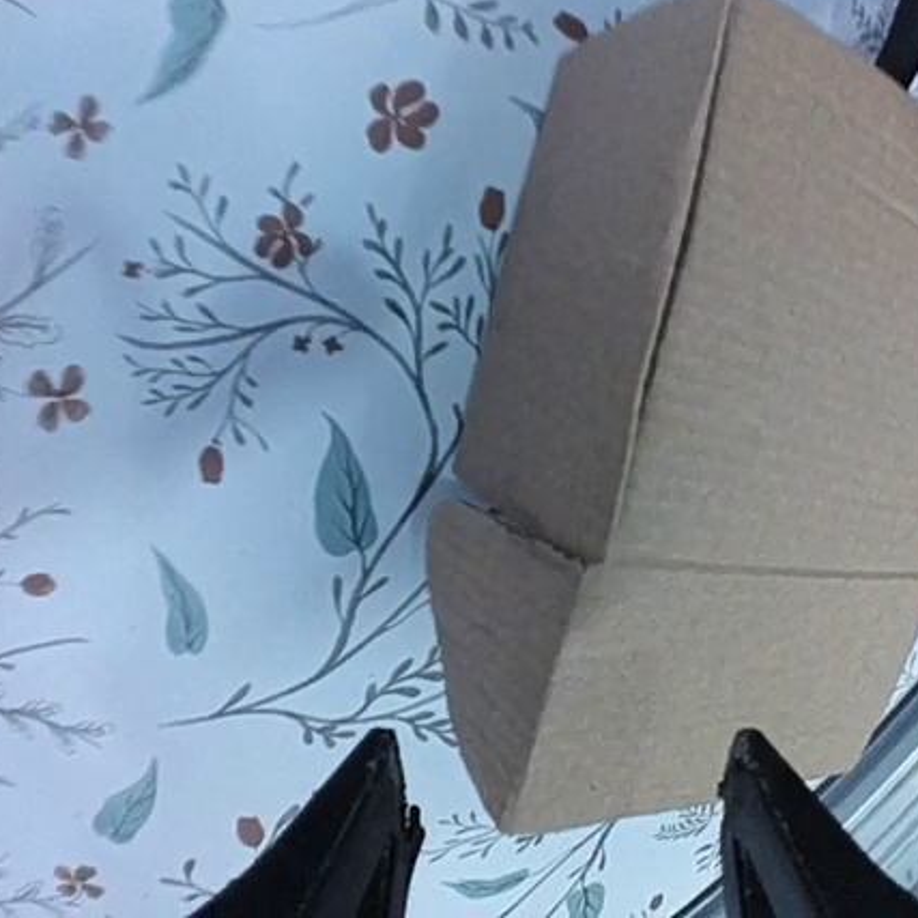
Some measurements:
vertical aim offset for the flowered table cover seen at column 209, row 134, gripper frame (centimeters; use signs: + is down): -7.9
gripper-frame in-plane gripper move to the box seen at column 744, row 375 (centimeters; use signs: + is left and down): [-3.0, -3.8]
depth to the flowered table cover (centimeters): 13.1
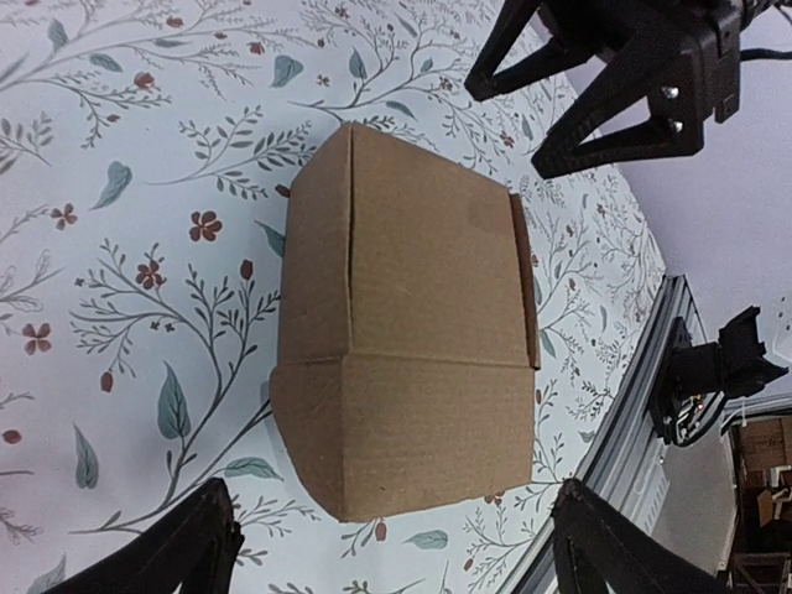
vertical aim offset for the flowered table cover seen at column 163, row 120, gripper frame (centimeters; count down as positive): -8.9
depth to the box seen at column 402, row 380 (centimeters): 15.0
